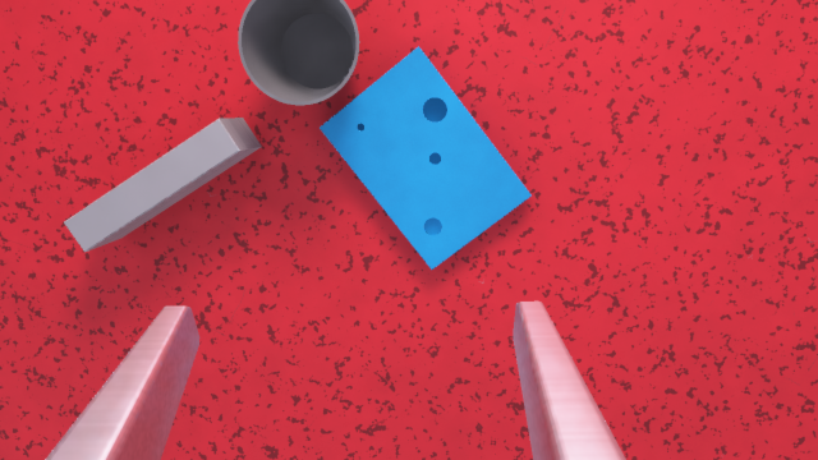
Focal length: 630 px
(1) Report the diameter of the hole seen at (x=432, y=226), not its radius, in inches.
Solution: 0.5
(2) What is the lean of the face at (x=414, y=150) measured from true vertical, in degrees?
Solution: 90
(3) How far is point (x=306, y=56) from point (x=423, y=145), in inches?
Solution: 3.7
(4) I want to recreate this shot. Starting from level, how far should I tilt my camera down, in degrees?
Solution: 79
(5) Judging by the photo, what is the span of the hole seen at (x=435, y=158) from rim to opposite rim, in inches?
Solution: 0.3
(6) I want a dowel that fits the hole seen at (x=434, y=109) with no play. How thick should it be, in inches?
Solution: 0.6
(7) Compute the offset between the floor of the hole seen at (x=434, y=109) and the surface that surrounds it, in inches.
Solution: 0.4
